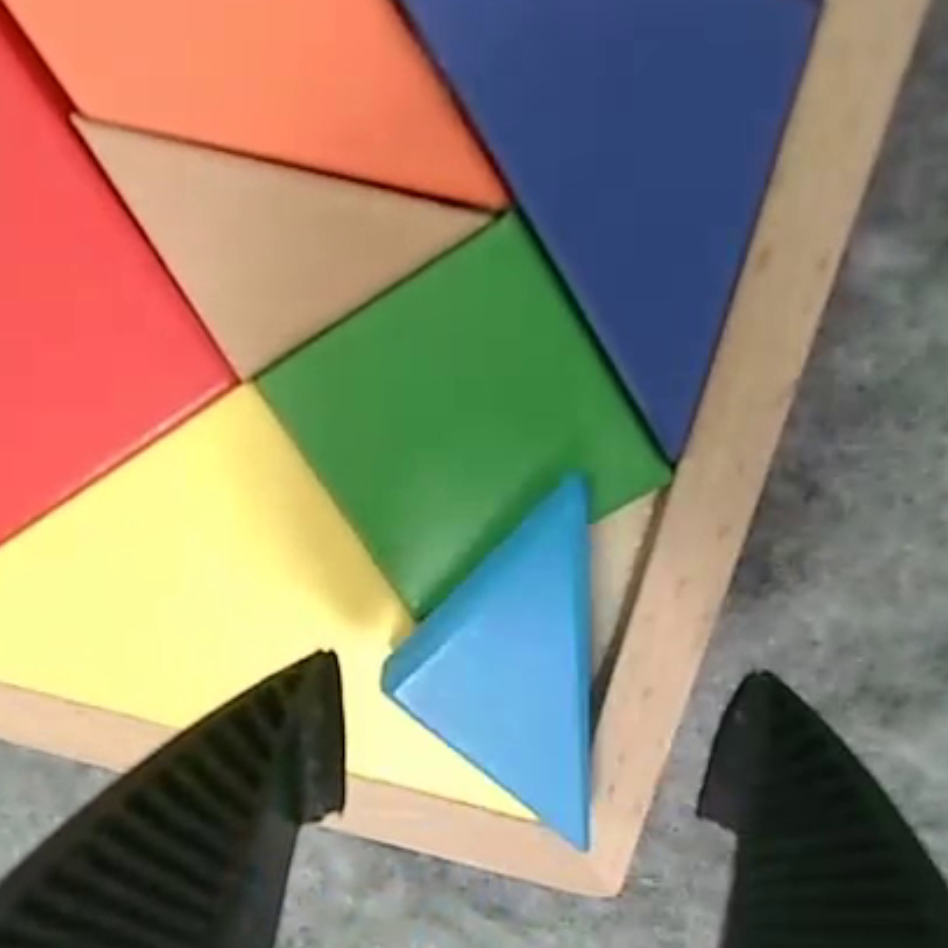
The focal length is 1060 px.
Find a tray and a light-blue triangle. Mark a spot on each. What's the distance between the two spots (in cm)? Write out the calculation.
Tray: pixel (734, 499), depth ≈ 13.2 cm
Light-blue triangle: pixel (513, 667), depth ≈ 14.0 cm
Difference across the image ≈ 3.4 cm
Depth difference = 14.0 − 13.2 = 0.8 cm
Total distance = √(difference across the image² + depth difference²) = √(3.4² + 0.8²) = 3.5 cm
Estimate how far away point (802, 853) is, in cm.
9.5
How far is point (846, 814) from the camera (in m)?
0.099
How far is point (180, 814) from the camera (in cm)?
10.0
